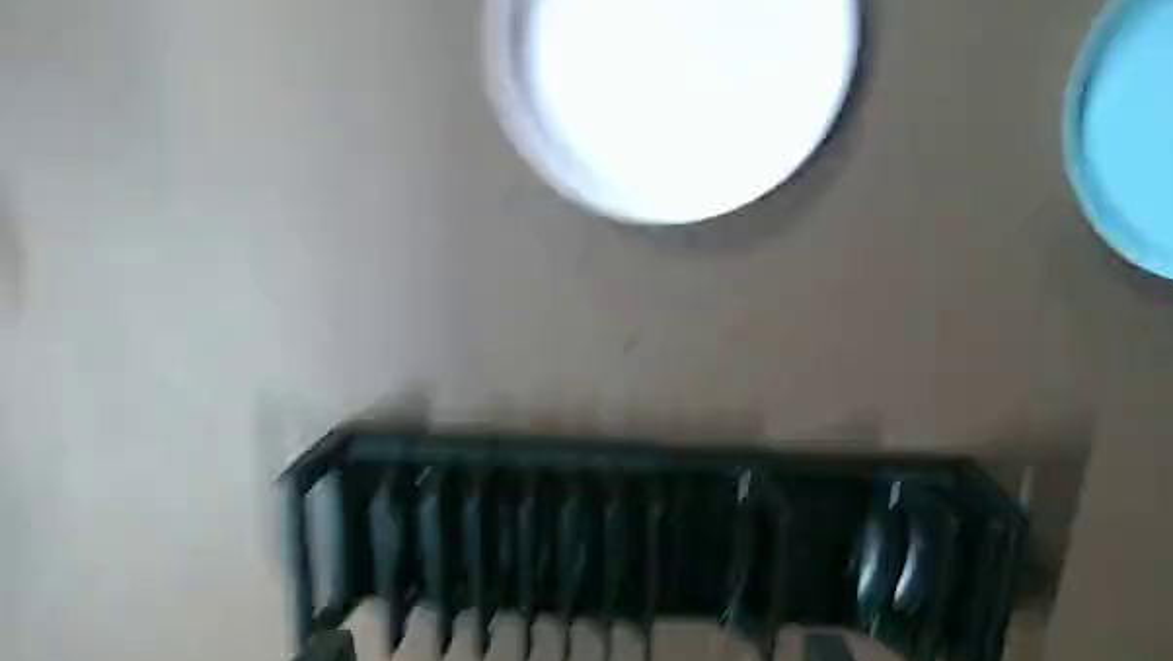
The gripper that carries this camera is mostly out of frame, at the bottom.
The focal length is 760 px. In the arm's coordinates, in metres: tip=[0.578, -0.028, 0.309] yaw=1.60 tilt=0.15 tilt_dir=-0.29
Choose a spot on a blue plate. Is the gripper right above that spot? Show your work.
Blue plate: at (1158, 80)
Going straight down, the gripper lands at: (636, 338)
Error right in the picture: about 0.278 m
Error up in the picture: about 0.142 m
Picture right, in the arm's axes = (cos(yaw), sin(yaw)) = (cos(1.60), sin(1.60)) = (-0.029, 1.000)
Picture up, in the arm's axes = (-sin(yaw), cos(yaw)) = (-1.000, -0.029)
Move = error right * picture right + error up * picture up = 0.278 * (-0.029, 1.000) + 0.142 * (-1.000, -0.029) = (-0.150, 0.274) m
Goal = tip + move = (0.578, -0.028) + (-0.150, 0.274) = (0.428, 0.246) m
Distance to move = sqrt((-0.150)^2 + 0.274^2) = 0.312 m
Lined up (within 0.02 m)? 0.312 >= 0.02, so no
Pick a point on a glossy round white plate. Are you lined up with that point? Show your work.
Glossy round white plate: at (673, 41)
Going straight down, the gripper lands at: (636, 338)
Error right in the picture: about 0.021 m
Error up in the picture: about 0.164 m
Picture right, in the arm's axes = (cos(yaw), sin(yaw)) = (cos(1.60), sin(1.60)) = (-0.029, 1.000)
Picture up, in the arm's axes = (-sin(yaw), cos(yaw)) = (-1.000, -0.029)
Move = error right * picture right + error up * picture up = 0.021 * (-0.029, 1.000) + 0.164 * (-1.000, -0.029) = (-0.165, 0.016) m
Goal = tip + move = (0.578, -0.028) + (-0.165, 0.016) = (0.413, -0.012) m
Distance to move = sqrt((-0.165)^2 + 0.016^2) = 0.166 m
Lined up (within 0.02 m)? 0.166 >= 0.02, so no
